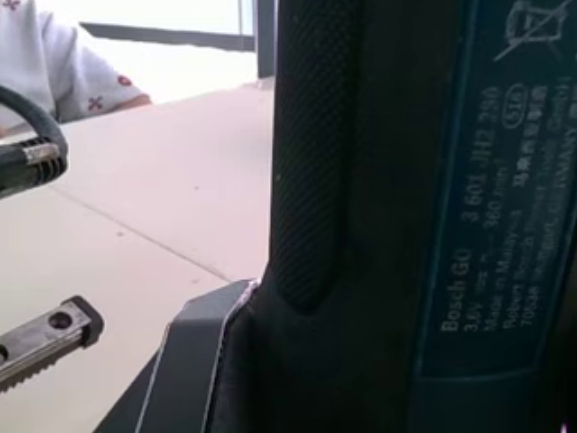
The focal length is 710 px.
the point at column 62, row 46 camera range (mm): 1119
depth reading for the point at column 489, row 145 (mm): 61
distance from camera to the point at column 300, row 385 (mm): 74
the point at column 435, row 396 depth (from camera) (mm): 69
